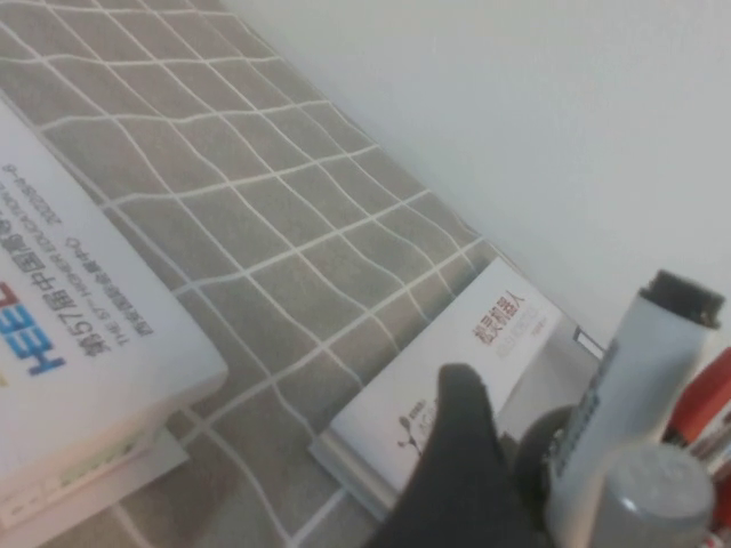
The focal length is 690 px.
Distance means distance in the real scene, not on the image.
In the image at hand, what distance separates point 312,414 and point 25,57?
215 millimetres

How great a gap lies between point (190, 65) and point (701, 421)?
0.337 meters

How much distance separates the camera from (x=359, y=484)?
24.3cm

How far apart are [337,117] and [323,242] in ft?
0.491

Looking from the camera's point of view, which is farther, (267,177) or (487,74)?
(487,74)

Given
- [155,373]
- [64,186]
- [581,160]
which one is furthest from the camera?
[581,160]

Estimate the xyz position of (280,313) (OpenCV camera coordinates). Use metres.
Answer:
(-0.033, 0.014, 0.296)

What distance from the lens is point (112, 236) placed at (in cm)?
22.0

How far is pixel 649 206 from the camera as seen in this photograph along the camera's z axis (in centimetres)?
41.4

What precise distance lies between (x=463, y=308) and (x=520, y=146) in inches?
5.18

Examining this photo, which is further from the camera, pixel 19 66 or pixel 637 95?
pixel 637 95

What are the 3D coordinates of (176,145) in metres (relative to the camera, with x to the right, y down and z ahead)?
(-0.088, -0.067, 0.338)

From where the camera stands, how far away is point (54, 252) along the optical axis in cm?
20.3

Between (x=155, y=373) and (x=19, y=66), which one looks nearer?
(x=155, y=373)

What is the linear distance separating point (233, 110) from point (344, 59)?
4.71 inches

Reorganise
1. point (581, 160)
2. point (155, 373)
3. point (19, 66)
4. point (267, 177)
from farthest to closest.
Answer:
point (581, 160)
point (267, 177)
point (19, 66)
point (155, 373)

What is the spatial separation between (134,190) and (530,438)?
207mm

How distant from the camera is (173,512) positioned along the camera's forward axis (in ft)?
0.675

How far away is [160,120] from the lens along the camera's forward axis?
0.346 meters

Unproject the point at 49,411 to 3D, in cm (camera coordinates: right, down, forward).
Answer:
(-7.5, 3.2, 17.1)

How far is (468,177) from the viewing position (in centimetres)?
46.1

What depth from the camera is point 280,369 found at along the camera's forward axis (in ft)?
0.893

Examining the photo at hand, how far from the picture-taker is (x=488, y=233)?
18.34 inches
